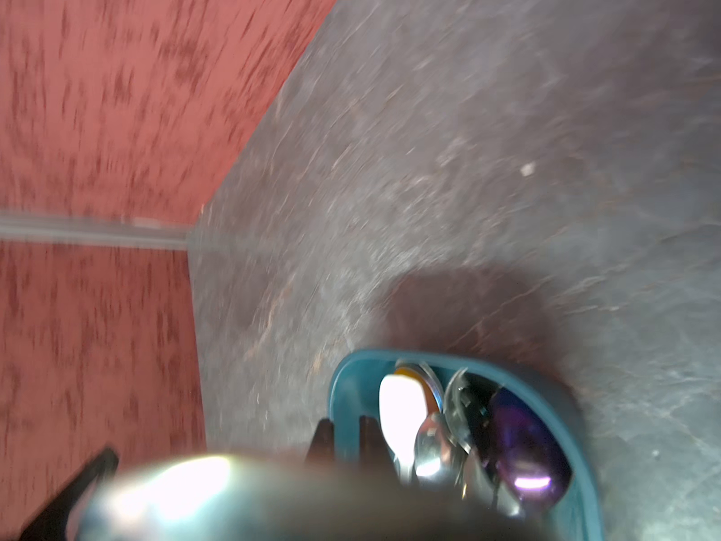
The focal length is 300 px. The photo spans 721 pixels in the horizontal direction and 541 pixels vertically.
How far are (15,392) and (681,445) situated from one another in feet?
2.59

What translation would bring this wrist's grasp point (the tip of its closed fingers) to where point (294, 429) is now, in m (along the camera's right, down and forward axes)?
(-0.079, 0.137, 0.284)

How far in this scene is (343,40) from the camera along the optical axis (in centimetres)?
32.7

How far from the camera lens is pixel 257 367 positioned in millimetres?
445

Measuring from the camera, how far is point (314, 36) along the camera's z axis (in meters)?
0.36

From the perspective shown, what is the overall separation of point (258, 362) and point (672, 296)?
0.43 meters

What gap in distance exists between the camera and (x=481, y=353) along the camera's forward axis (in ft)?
0.74

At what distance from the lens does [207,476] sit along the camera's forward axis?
7.1cm

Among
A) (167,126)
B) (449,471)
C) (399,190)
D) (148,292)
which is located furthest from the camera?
(148,292)

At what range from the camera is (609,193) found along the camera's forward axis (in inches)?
6.94

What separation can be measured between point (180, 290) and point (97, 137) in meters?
0.35

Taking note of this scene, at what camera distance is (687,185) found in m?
0.16

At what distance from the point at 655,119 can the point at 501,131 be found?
0.08m

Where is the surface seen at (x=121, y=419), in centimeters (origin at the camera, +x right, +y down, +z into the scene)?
(-44.6, 25.9, 55.0)

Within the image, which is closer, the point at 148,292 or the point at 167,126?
the point at 167,126

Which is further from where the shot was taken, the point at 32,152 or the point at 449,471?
the point at 32,152

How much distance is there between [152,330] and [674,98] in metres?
0.79

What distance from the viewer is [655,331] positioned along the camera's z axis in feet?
0.54

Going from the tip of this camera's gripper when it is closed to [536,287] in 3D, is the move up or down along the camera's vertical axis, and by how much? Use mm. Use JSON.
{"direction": "up", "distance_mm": 39}

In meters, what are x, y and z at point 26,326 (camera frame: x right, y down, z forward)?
(-0.579, 0.091, 0.500)

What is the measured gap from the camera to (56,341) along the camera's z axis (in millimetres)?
520

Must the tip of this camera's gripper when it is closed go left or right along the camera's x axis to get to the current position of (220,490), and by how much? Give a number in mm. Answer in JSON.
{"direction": "left", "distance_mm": 28}

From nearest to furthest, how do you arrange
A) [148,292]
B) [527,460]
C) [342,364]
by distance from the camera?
[527,460], [342,364], [148,292]

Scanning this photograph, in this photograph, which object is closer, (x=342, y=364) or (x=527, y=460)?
(x=527, y=460)

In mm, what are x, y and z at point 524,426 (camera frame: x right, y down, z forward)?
(86, 76, 165)

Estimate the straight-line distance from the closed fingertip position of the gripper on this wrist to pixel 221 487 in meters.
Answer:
0.04

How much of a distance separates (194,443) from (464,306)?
647mm
